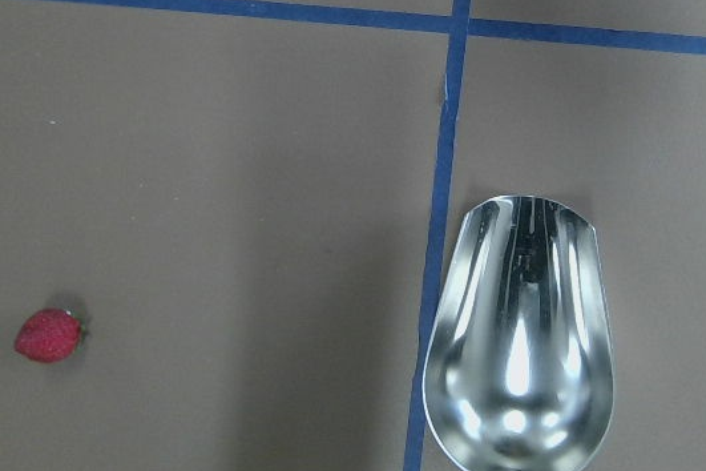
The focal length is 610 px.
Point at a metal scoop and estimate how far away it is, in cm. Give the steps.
Location: (519, 378)
Opposite edges: (428, 346), (609, 346)
Span in the image = 609 − 428 = 181 px
Physical span ≈ 9.7 cm
Depth = focal length × physical span / span in the image = 610 × 9.7 / 181 = 32.7 cm
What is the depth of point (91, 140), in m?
0.373
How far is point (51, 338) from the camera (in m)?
0.349
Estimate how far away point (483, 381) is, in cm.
33.0
